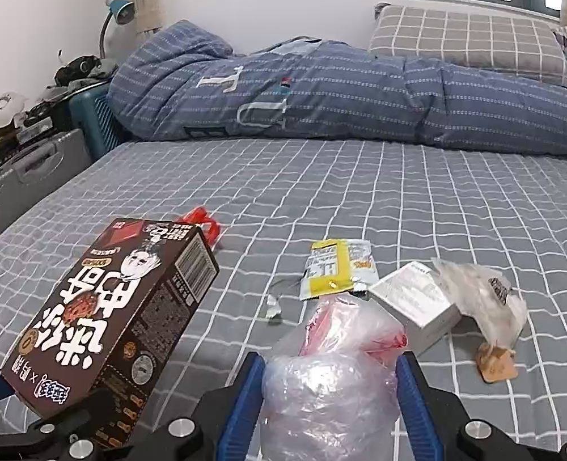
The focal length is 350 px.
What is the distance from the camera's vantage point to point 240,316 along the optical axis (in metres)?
0.361

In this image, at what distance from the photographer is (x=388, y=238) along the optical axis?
0.450 m

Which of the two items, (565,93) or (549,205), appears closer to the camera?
(549,205)

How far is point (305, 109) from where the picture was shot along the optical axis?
2.814ft

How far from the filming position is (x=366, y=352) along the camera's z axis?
10.3 centimetres

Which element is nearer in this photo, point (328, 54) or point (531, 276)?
point (531, 276)

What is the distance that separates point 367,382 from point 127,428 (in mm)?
139

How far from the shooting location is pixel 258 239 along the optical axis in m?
0.487

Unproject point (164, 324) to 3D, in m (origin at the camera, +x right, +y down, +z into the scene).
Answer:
(-0.070, 0.051, 0.188)

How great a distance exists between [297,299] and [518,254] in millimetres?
295

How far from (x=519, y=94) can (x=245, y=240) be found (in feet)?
2.444

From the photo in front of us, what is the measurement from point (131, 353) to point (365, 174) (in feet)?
1.936

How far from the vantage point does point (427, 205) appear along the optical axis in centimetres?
53.2

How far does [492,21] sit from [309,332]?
1212 mm

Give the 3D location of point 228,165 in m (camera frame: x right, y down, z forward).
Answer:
(-0.132, -0.156, 0.819)

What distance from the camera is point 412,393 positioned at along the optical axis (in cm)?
8.3

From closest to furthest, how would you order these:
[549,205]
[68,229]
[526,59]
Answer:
[549,205]
[68,229]
[526,59]

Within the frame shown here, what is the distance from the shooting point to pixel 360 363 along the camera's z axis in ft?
0.324

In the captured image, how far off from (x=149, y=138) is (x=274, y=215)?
2.570ft

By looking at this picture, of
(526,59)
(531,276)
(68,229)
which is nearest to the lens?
(531,276)

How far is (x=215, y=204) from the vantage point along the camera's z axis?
0.614m

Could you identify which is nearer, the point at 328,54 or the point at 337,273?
the point at 337,273

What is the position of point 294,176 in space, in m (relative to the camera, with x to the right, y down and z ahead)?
(0.021, -0.109, 0.693)
